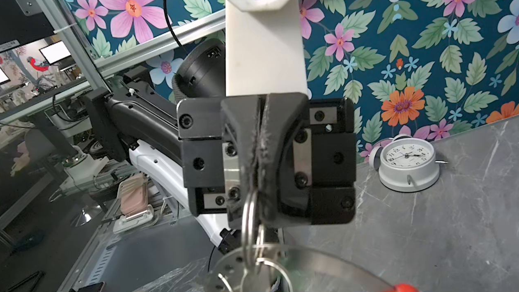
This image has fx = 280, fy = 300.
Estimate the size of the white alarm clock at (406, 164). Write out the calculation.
Physical size ≈ 12.6 cm
Edges: (398, 136), (414, 191)
Apparent size = sqrt((414 - 398)^2 + (191 - 136)^2) = 57 px
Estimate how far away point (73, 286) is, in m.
0.68
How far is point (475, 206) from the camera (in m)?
0.49
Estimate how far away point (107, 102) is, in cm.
36.1
